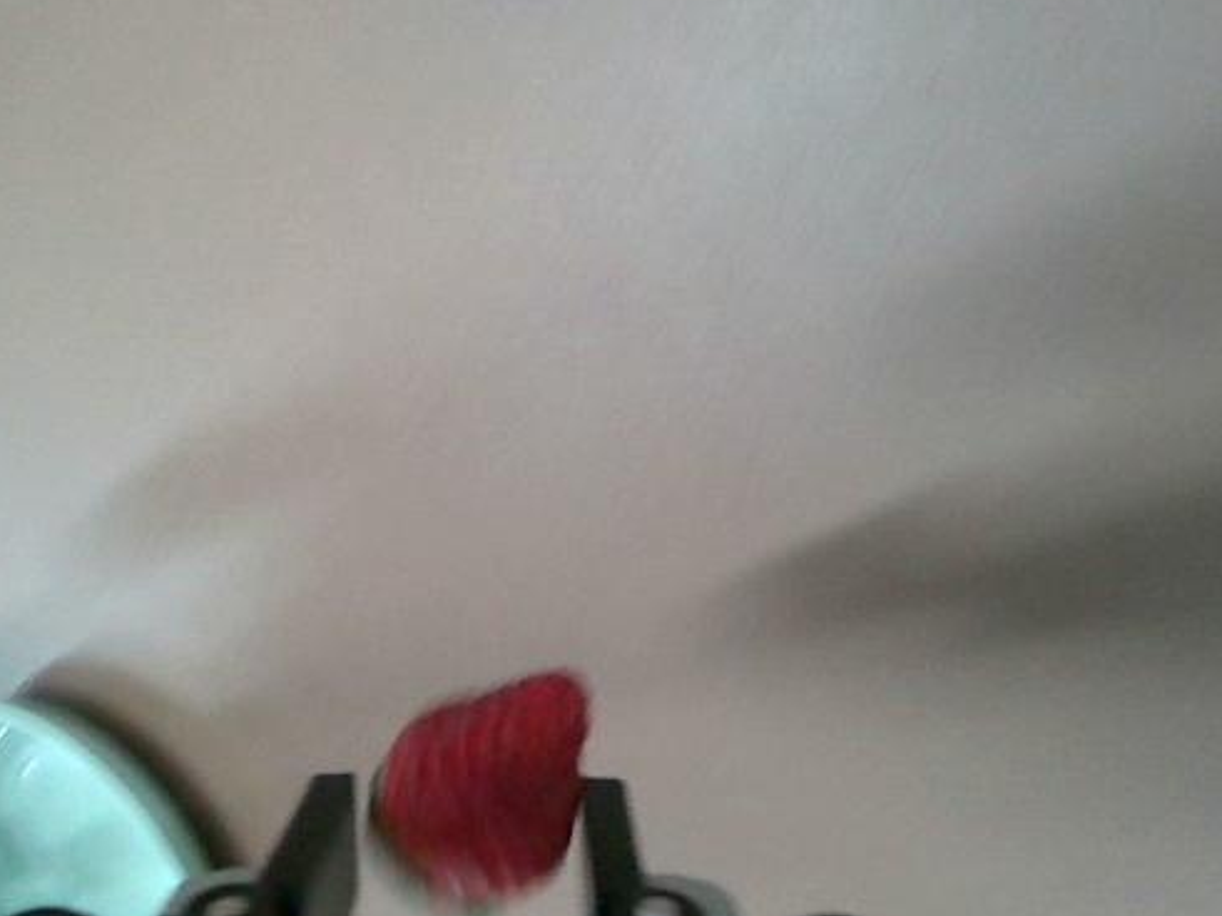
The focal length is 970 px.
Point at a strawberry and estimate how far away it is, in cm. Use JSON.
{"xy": [481, 787], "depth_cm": 14.2}
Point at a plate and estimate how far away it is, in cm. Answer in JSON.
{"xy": [43, 815], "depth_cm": 46.9}
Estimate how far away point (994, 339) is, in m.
0.21
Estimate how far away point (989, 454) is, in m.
0.22
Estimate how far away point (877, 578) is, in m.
0.24
